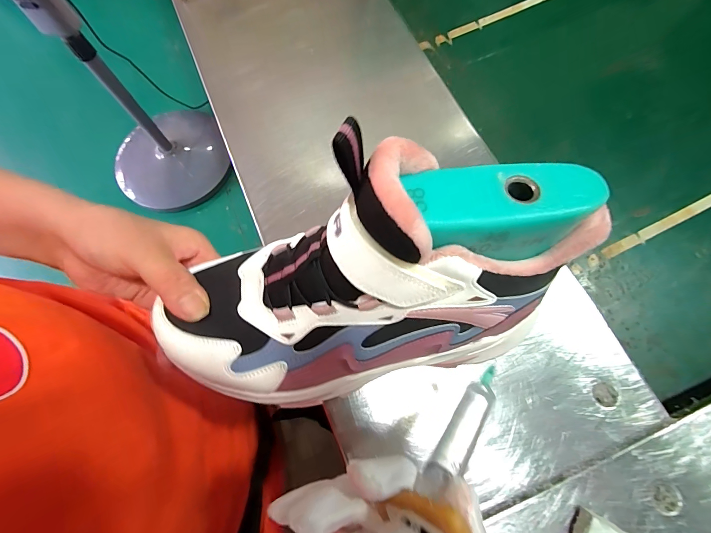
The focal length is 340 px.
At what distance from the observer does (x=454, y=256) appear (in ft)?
0.49

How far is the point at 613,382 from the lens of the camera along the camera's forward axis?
264 mm

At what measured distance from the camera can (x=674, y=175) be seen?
1.127ft

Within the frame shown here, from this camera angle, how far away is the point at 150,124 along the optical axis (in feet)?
3.76

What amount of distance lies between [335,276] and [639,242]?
32.8cm

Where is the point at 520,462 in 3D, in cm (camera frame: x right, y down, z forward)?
(12.0, 14.3, 24.6)

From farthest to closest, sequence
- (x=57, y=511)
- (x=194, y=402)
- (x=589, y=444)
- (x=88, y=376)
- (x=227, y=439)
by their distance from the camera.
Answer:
1. (x=227, y=439)
2. (x=194, y=402)
3. (x=589, y=444)
4. (x=88, y=376)
5. (x=57, y=511)

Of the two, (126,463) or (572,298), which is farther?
(572,298)

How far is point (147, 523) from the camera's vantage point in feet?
0.67

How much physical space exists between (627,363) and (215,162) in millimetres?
1383

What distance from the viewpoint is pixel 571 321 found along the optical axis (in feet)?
0.93

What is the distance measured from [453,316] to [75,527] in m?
0.22

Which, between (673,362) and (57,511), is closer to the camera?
(57,511)

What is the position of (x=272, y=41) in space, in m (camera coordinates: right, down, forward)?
(-0.097, -0.262, 0.394)

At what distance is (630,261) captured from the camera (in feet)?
1.07

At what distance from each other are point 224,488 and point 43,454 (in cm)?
17.9

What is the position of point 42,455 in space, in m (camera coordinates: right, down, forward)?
(-0.156, 0.095, 0.169)

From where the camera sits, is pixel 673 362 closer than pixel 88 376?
No

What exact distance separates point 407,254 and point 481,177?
1.84 inches

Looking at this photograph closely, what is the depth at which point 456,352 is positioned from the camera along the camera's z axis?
0.22 metres

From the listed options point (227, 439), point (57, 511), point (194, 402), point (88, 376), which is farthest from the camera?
point (227, 439)

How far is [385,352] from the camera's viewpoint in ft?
0.67

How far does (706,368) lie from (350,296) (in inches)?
13.34
